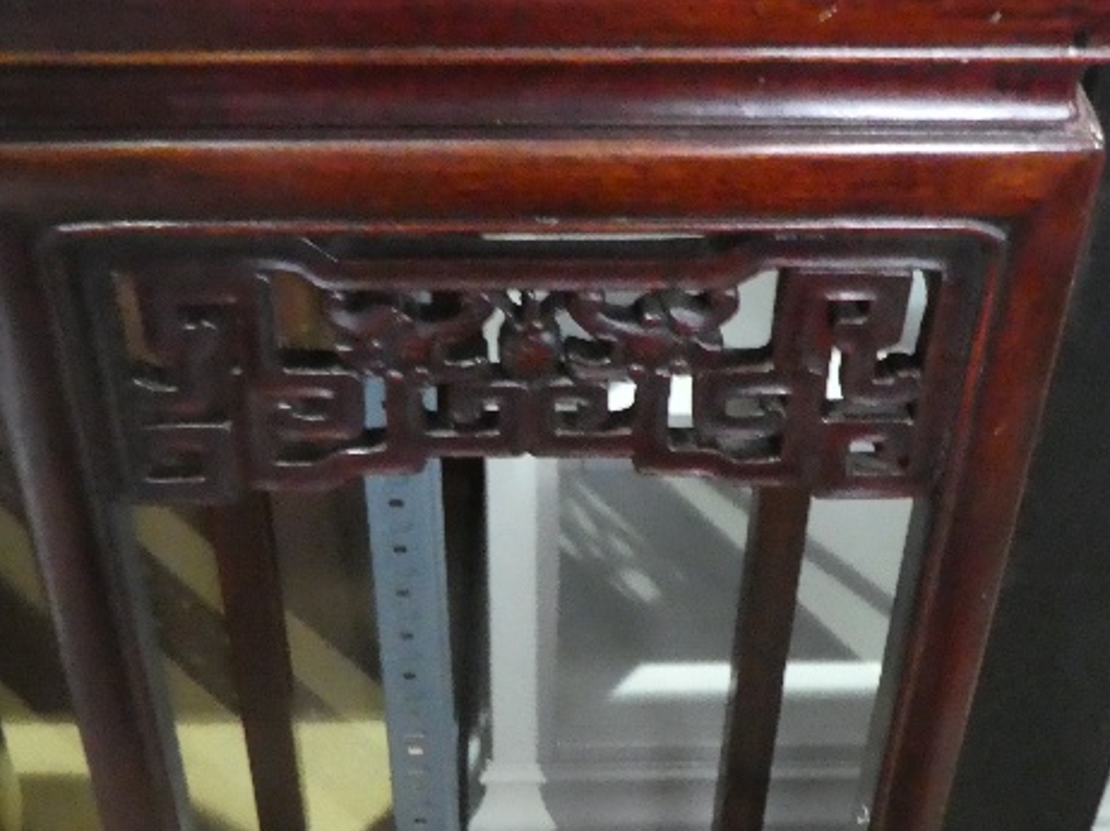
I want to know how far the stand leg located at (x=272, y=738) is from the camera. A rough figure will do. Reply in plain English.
Estimated at 108 centimetres.

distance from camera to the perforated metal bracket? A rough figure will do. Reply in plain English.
Looks like 110 centimetres.

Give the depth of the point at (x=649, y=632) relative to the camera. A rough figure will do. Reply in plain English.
It's 125 centimetres away.

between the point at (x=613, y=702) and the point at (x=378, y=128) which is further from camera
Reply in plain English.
It would be the point at (x=613, y=702).

